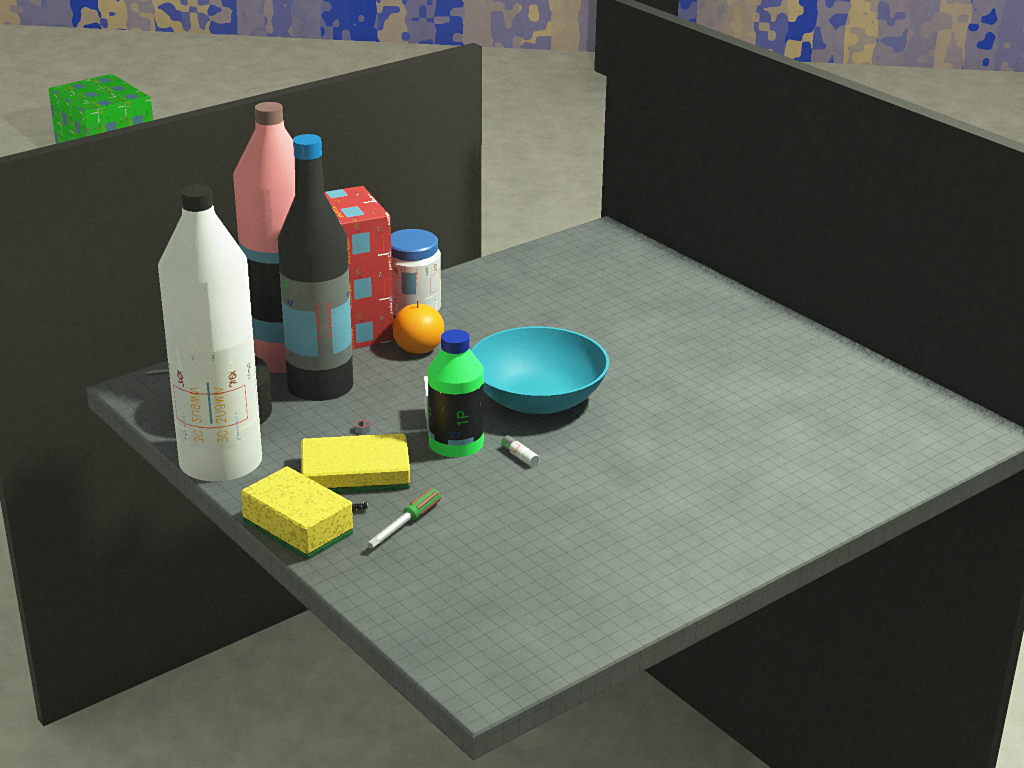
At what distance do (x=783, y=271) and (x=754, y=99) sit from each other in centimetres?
21.7

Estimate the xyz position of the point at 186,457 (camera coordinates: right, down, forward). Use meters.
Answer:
(-0.341, 0.077, 1.756)

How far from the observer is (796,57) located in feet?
16.70

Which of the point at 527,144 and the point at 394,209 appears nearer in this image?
the point at 394,209

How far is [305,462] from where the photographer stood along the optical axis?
1.74 metres

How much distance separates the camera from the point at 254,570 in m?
2.64

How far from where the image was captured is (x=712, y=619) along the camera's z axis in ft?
5.18

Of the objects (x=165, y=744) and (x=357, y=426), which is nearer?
(x=357, y=426)

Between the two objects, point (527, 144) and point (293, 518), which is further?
point (527, 144)

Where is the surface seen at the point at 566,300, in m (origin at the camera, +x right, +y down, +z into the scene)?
(0.069, -0.106, 2.123)

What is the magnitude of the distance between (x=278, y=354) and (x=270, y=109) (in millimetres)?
289

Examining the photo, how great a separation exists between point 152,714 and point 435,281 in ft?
2.94

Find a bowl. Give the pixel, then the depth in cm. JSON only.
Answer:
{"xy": [540, 368], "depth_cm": 195.1}

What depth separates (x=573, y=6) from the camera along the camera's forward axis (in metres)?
5.09

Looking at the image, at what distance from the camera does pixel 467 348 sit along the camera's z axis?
1761mm

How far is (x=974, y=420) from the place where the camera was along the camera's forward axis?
6.165 ft

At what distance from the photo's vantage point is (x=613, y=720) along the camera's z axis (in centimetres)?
252.2

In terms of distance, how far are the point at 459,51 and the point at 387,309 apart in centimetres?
62.3

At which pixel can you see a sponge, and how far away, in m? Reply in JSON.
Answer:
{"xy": [297, 512], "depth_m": 1.641}
